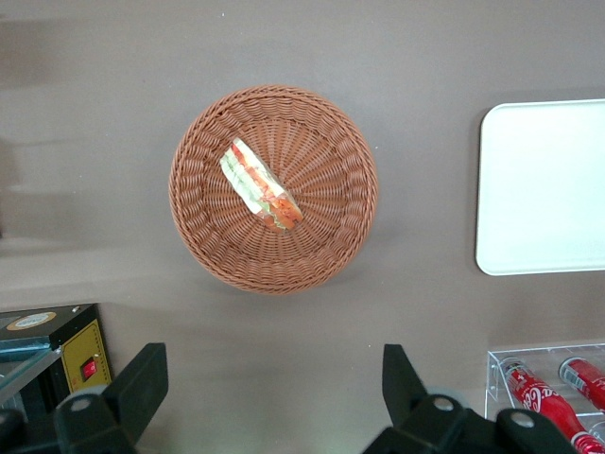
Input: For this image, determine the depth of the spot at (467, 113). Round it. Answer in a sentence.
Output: That's 55cm.
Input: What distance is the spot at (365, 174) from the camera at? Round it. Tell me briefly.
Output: About 52cm.
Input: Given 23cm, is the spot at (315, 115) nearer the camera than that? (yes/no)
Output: no
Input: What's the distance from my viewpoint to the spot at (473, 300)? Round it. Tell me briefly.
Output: 61cm from the camera.
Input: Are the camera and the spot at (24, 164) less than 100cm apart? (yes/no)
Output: yes
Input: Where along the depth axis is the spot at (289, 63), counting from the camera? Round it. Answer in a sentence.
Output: It's 53cm away.
